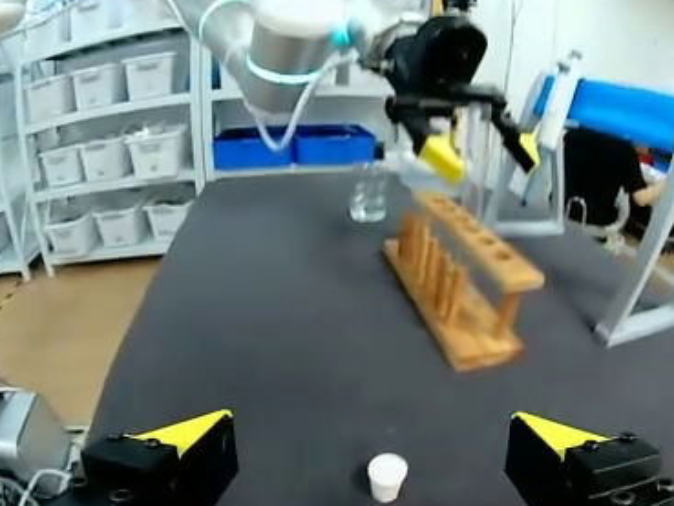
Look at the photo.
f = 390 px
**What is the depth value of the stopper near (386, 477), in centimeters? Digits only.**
18.4

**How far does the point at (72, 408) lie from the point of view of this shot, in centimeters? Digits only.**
111.9

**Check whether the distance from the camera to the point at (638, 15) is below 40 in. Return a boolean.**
False

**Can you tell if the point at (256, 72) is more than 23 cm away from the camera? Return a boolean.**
True

